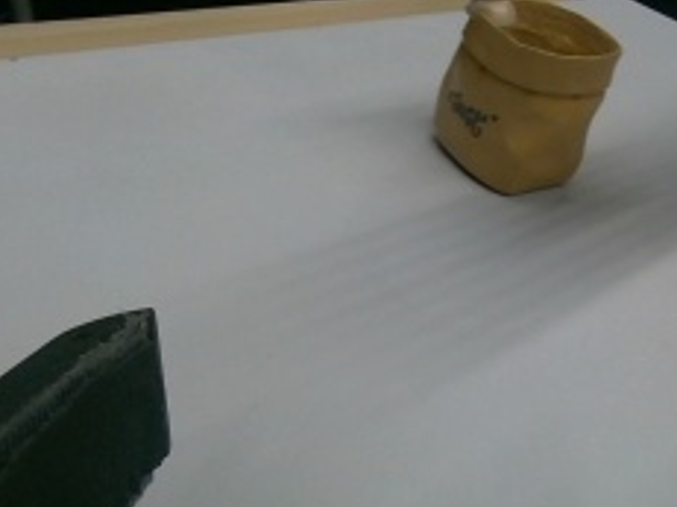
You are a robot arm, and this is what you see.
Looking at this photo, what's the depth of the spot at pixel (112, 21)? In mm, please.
about 488 millimeters
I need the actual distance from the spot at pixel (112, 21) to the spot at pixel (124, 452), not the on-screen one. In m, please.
about 0.470 meters
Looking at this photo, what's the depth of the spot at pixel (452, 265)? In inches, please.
about 11.0 inches
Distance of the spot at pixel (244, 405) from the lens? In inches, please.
about 8.3 inches
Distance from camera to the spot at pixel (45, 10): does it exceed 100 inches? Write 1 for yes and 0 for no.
0
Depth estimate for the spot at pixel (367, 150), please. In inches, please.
about 13.6 inches
